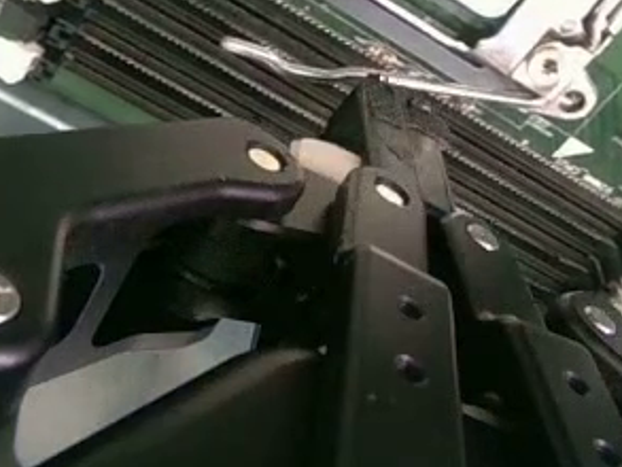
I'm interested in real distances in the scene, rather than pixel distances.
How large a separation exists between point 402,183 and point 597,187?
0.287ft

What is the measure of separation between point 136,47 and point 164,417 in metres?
0.12

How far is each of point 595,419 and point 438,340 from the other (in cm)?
1.9

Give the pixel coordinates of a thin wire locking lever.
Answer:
(398, 79)

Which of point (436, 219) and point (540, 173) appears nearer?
point (436, 219)

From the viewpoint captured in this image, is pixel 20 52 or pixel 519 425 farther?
pixel 20 52

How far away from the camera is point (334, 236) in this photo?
0.11 meters

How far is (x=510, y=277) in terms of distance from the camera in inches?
4.66

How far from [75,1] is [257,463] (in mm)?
116

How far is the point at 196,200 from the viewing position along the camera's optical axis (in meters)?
0.10

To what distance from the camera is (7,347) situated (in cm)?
6.7

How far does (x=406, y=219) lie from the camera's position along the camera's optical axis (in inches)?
4.55

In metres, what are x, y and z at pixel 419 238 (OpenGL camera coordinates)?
(0.015, -0.001, -0.113)

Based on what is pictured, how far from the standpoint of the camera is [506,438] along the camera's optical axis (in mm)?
91

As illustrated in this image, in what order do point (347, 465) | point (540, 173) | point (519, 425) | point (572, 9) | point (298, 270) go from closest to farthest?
point (347, 465) < point (519, 425) < point (298, 270) < point (572, 9) < point (540, 173)

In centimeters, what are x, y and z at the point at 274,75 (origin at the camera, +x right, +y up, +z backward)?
(-0.8, 3.4, -17.9)

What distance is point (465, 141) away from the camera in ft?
0.60

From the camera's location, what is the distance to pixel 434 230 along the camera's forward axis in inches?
4.91
